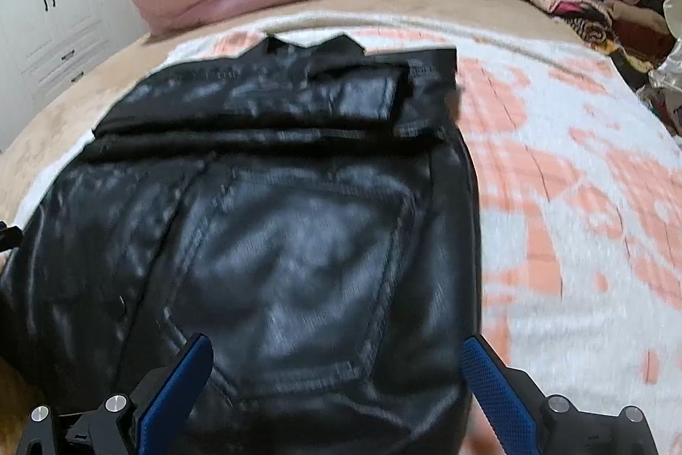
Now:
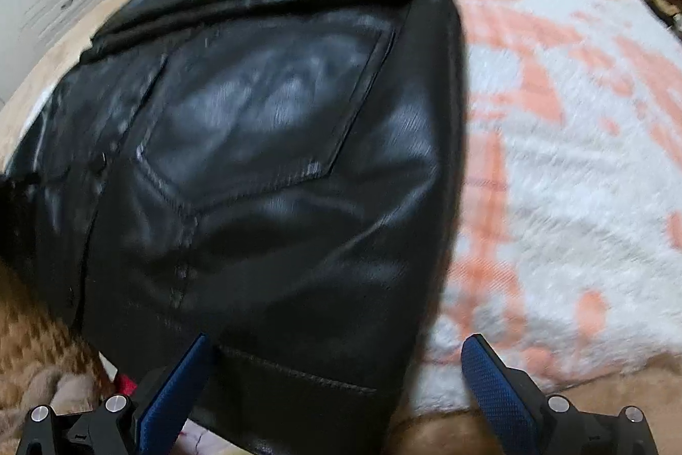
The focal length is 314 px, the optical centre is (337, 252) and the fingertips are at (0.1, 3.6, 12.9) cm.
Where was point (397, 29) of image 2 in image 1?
[417, 195]
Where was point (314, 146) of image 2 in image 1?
[350, 348]
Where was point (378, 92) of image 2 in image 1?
[406, 288]
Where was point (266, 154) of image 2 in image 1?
[303, 348]
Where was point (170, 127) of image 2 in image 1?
[198, 293]
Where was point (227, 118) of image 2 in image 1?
[258, 295]
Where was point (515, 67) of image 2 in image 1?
[522, 232]
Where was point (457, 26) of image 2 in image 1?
[474, 194]
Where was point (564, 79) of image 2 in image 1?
[565, 237]
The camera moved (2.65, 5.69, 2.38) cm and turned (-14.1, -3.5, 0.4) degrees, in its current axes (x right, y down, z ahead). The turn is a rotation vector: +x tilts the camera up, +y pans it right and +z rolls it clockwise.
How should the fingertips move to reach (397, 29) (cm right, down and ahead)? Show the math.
In image 1: (417, 195)
Lens distortion: too large to triangulate
Depth ≈ 16.1 cm
Right of the camera ≈ 3.8 cm
Down from the camera ≈ -14.2 cm
From the fingertips = (right, down, depth) - fingertips = (3.8, -14.2, 16.1) - (0.1, 3.6, 12.9) = (3.7, -17.8, 3.2) cm
Would closing now pinch that exact spot? no
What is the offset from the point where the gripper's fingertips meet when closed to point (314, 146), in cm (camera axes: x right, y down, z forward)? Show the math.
In image 1: (350, 348)
Lens distortion: small
Without the rotation = (350, 348) rotated by (14.1, 3.5, -0.4) degrees = (369, 268)
Shift in y = 268 - 146 = 122 px
Pixels from centre = 268 - 252 = 16 px
Depth = (focal length · move down - pixels from centre · move ahead) / shift = (314 · 5.69 - 16 · 2.38) / 122 = (1786.66 - 38.08) / 122 = 1748.58 / 122 = 14.3 cm
Right of the camera ≈ -1.1 cm
Down from the camera ≈ -5.0 cm
From the fingertips = (right, down, depth) - fingertips = (-1.1, -5.0, 14.3) - (0.1, 3.6, 12.9) = (-1.2, -8.6, 1.4) cm
Would closing now pinch that exact spot? no
